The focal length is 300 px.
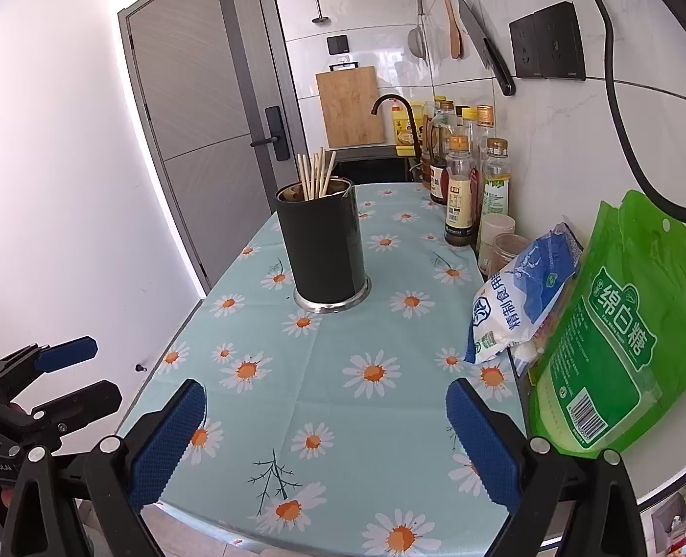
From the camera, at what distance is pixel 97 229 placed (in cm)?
112.0

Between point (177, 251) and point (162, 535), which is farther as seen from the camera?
point (177, 251)

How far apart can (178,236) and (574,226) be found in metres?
1.94

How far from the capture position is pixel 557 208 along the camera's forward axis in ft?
0.95

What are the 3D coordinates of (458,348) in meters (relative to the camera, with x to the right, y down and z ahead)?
(0.138, 0.081, 0.331)

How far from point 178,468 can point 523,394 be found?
1.228ft

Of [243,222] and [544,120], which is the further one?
[243,222]

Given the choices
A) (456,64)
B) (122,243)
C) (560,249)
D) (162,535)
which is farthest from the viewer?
(122,243)

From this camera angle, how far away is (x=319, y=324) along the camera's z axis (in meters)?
0.40

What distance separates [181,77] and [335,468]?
1.72 metres

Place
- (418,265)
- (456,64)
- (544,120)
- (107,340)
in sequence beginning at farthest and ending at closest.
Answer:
(107,340) > (456,64) > (418,265) > (544,120)

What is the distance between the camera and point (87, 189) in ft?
3.38

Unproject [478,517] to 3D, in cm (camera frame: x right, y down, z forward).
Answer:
(11.7, 19.2, 17.0)

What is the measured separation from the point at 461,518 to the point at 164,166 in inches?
74.30

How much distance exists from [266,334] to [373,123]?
111.5 centimetres

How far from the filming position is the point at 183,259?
1785mm

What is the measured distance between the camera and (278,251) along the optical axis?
1.959 feet

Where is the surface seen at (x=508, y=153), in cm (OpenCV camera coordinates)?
(28.4, -21.7, 42.6)

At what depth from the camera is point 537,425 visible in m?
0.22

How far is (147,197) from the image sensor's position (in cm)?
144.4

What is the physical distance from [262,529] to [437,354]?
0.26m

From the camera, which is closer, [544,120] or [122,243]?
[544,120]

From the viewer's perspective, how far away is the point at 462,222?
1.632 feet
